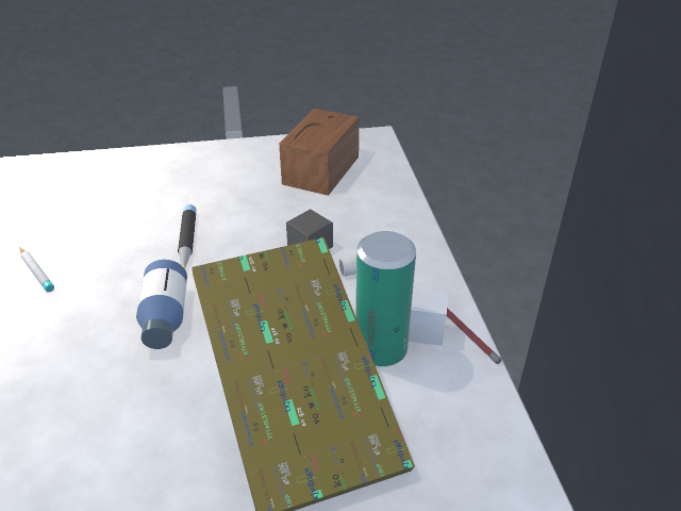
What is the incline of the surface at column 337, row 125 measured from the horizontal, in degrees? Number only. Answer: 2
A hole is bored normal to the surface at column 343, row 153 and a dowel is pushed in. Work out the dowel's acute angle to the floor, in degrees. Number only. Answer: 0
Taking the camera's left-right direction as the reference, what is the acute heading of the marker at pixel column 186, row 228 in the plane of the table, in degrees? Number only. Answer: 84
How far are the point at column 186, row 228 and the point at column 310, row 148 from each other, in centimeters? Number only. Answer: 19.0
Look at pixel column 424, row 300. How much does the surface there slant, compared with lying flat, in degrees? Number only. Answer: 0
